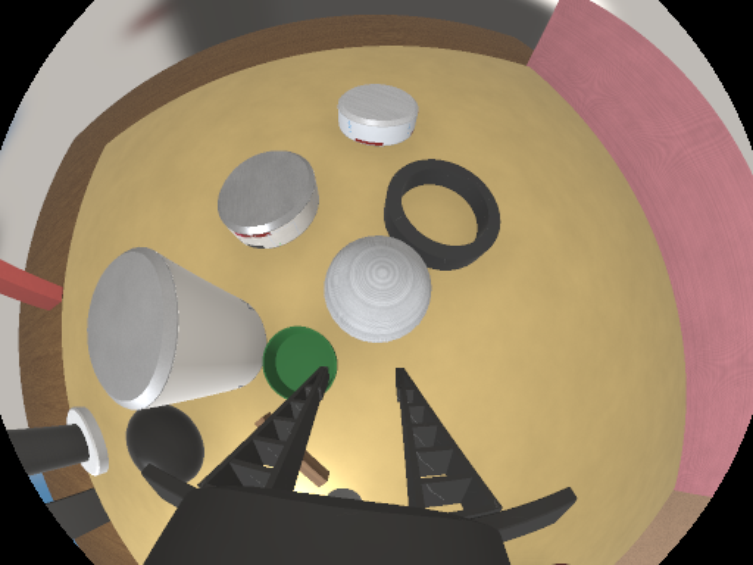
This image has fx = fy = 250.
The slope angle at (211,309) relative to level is 90 degrees.
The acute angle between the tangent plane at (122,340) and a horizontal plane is 0 degrees.
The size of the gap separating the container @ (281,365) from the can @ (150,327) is 5 mm.
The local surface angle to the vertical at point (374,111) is 90 degrees.
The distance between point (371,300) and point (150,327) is 101 mm.
